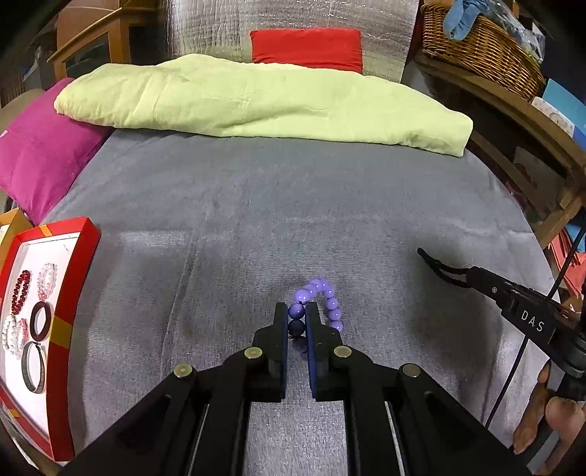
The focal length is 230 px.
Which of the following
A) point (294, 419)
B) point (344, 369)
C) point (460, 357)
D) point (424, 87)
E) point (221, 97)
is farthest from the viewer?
point (424, 87)

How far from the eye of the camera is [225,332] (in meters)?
0.152

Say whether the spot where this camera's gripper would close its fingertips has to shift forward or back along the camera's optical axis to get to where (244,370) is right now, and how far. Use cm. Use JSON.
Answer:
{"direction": "back", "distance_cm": 6.1}

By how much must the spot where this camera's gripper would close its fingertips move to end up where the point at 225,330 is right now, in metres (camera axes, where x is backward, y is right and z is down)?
(-0.022, -0.049, 0.024)

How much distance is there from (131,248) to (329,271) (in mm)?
199

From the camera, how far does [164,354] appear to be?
0.135 metres

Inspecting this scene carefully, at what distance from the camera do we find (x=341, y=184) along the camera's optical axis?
0.860ft

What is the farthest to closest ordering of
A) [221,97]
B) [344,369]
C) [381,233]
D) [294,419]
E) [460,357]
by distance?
[221,97], [381,233], [460,357], [294,419], [344,369]

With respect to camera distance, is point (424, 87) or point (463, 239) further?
point (424, 87)

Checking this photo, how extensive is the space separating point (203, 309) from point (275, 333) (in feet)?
0.304

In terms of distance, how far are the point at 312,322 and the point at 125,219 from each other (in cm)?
24.6

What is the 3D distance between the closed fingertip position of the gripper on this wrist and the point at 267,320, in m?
0.039

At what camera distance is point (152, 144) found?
0.310 meters

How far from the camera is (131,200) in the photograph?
231 millimetres

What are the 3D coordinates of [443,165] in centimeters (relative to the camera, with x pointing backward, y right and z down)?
(-34.4, 29.5, -16.8)

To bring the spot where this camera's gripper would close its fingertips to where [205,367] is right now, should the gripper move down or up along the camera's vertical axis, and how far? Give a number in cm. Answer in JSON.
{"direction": "down", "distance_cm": 4.7}

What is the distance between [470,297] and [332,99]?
1.213 feet

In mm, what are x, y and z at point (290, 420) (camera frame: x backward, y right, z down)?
(-118, -2, 112)

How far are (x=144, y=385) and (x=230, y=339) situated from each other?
82 mm

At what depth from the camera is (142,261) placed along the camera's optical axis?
182 mm

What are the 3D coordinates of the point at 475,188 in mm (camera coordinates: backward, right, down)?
(-317, 355, -123)

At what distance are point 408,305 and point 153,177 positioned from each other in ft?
1.121

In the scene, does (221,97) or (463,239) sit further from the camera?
(221,97)

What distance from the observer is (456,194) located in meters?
0.288

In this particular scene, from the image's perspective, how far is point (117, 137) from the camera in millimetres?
304

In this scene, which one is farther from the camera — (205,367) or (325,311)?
(325,311)

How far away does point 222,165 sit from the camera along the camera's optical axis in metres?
0.276
